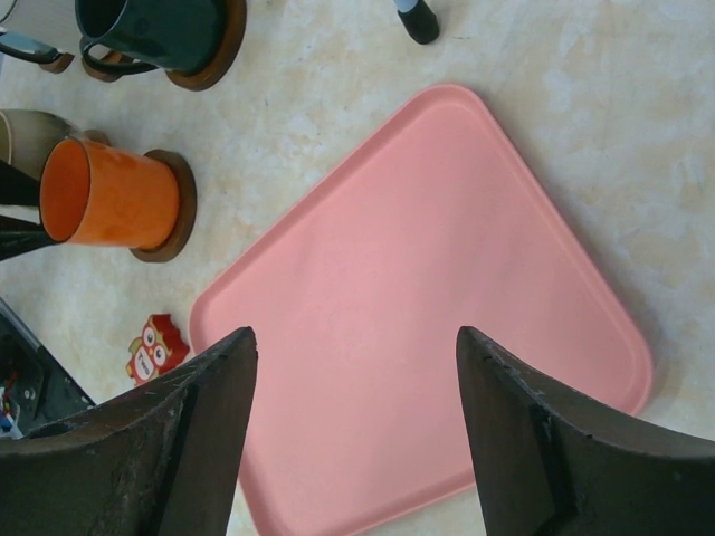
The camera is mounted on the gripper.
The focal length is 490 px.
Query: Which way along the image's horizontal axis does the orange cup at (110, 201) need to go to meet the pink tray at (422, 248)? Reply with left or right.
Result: right
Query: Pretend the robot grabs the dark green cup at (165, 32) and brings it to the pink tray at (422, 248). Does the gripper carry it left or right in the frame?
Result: right
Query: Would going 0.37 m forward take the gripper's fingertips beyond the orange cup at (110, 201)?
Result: yes
